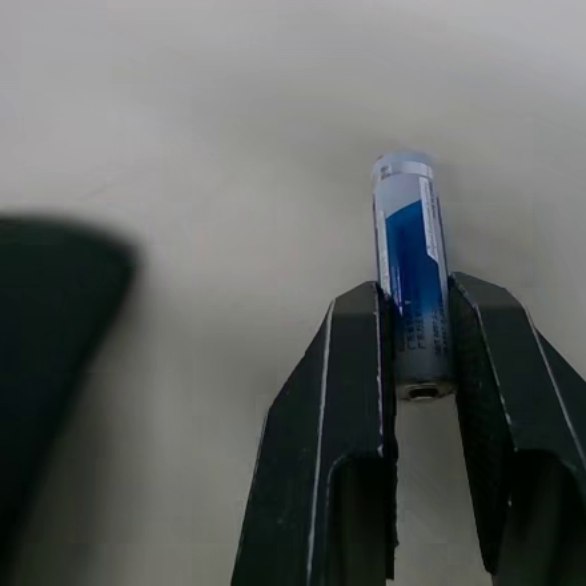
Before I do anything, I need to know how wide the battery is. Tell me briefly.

Somewhere near 1.2 centimeters.

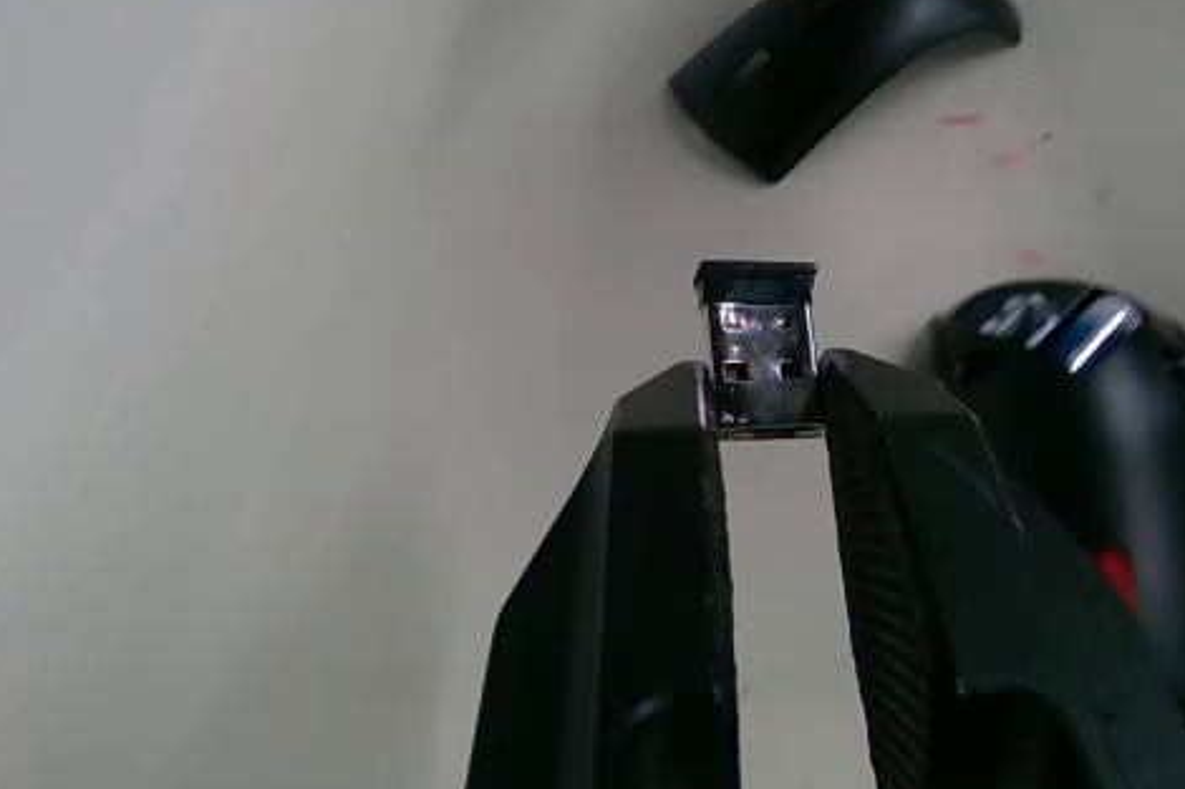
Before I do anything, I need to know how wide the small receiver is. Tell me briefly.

Somewhere near 1.0 centimeters.

